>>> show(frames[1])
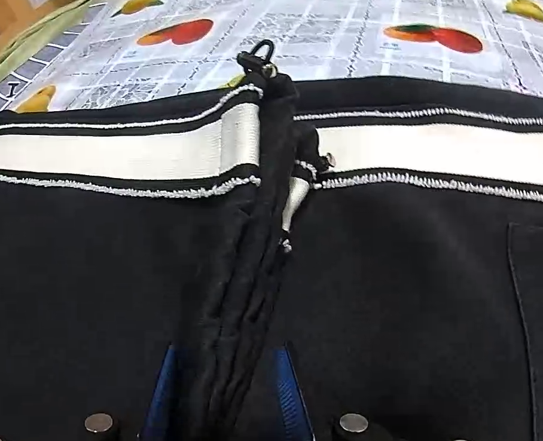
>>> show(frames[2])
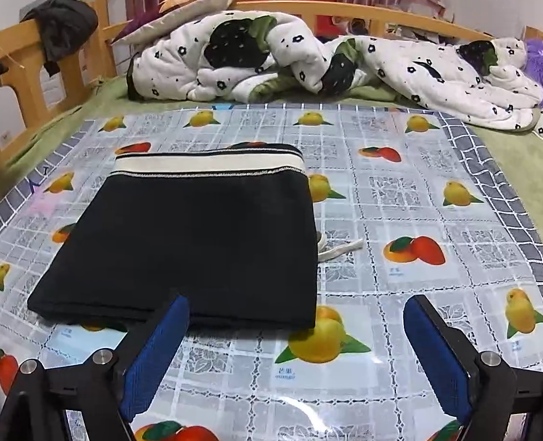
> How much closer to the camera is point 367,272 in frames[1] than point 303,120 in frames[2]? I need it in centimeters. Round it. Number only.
48
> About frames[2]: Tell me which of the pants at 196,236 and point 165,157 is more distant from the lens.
point 165,157
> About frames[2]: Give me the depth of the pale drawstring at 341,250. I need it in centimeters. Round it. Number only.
34
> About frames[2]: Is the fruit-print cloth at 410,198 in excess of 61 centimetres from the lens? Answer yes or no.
No
